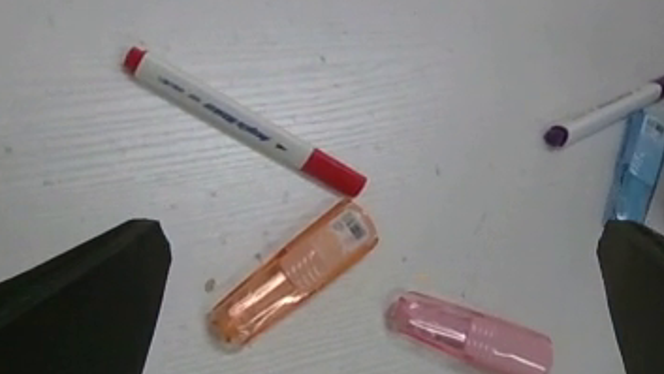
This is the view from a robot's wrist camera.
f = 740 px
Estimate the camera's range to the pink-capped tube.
353 mm
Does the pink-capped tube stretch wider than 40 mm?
No
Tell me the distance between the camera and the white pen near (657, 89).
463 mm
